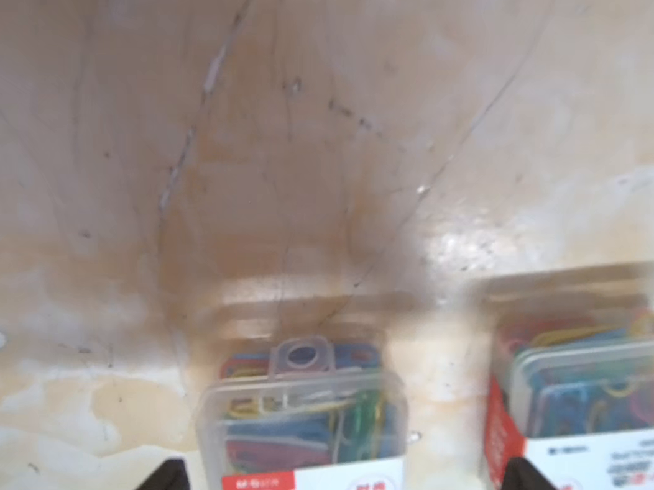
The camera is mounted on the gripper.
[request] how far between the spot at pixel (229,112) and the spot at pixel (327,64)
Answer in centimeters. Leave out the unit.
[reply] 2.4
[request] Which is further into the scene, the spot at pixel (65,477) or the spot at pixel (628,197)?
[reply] spot at pixel (65,477)
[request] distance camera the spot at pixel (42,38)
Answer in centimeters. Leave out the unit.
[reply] 8.6
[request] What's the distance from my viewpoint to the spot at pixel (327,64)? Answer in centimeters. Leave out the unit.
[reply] 9.0
